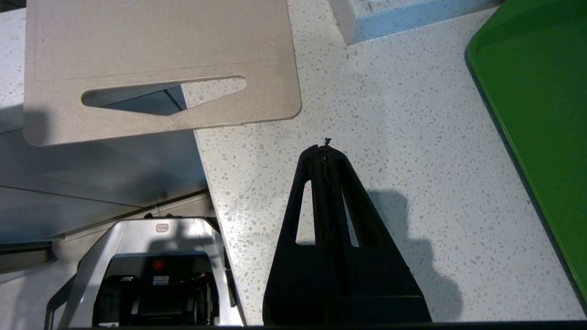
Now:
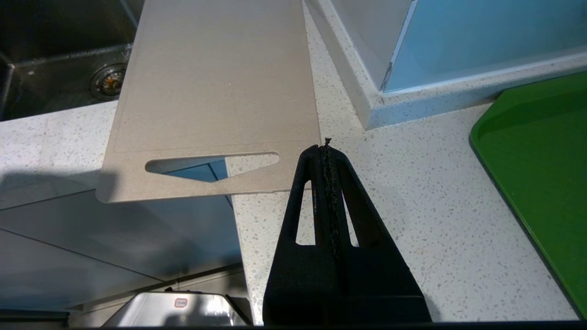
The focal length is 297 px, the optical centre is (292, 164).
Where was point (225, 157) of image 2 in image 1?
[181, 84]
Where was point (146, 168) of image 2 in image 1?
[84, 101]
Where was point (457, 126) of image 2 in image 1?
[453, 38]
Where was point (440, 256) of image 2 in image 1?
[424, 187]
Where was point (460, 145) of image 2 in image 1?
[454, 61]
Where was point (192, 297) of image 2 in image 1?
[173, 222]
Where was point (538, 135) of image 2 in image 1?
[540, 48]
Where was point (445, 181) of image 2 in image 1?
[435, 105]
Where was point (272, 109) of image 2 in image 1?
[234, 19]
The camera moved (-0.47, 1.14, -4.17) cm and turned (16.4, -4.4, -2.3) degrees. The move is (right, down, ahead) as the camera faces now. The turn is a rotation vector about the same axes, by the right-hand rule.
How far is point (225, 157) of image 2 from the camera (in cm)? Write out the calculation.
Same point in image 1: (181, 84)
Lens distortion: small
Corrected for the turn = (181, 84) rotated by (-16.4, 4.4, 2.3) degrees = (211, 168)
Shift in x = 211 − 225 = -14 px
Pixels from centre = 211 − 292 = -81 px
Depth = (focal length × move right − pixels from centre × move ahead) ÷ shift = (297 × (-0.47) − (-81) × (-4.17)) ÷ (-14) = (-139.59 − 337.77) ÷ (-14) = -477.36 ÷ (-14) = 34.1 cm
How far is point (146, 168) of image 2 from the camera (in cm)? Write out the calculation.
Same point in image 1: (84, 101)
Lens distortion: small
Corrected for the turn = (84, 101) rotated by (-16.4, 4.4, 2.3) degrees = (121, 181)
Shift in x = 121 − 146 = -25 px
Pixels from centre = 121 − 292 = -171 px
Depth = (focal length × move right − pixels from centre × move ahead) ÷ shift = (297 × (-0.47) − (-171) × (-4.17)) ÷ (-25) = (-139.59 − 713.07) ÷ (-25) = -852.66 ÷ (-25) = 34.1 cm
